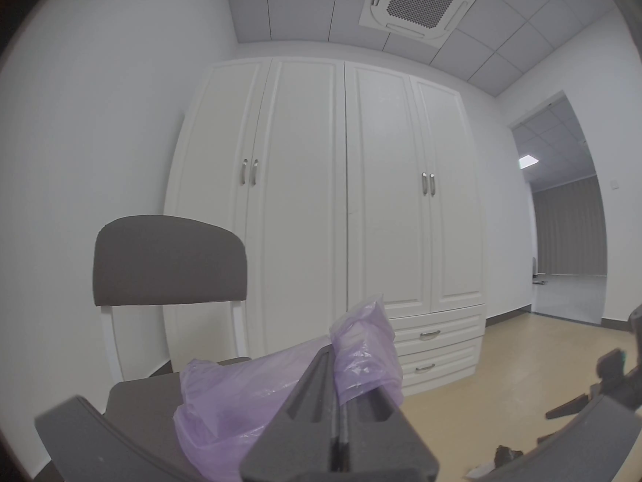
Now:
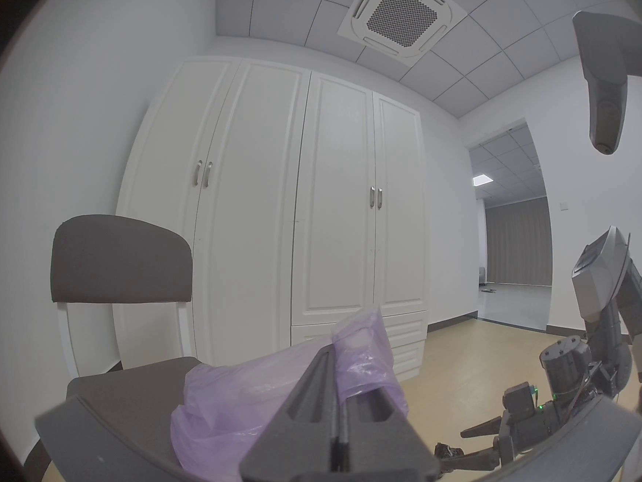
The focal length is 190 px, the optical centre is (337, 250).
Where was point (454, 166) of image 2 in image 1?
[499, 148]
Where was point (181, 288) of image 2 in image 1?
[235, 286]
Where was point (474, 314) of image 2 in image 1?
[528, 308]
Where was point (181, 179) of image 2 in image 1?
[227, 179]
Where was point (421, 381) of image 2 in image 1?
[477, 380]
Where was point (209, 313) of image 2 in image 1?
[263, 311]
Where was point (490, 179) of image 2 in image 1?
[535, 160]
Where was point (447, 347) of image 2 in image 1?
[502, 343]
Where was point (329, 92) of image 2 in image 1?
[366, 81]
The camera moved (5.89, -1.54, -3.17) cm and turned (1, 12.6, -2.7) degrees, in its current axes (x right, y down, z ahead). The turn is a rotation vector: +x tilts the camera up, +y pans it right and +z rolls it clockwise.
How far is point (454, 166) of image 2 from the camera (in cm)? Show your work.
Match in image 1: (499, 148)
Lens distortion: too large to triangulate
Depth by eye ≈ 207.9 cm
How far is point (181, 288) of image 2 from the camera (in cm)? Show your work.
Match in image 1: (235, 286)
Lens distortion: too large to triangulate
Depth by eye ≈ 43.0 cm
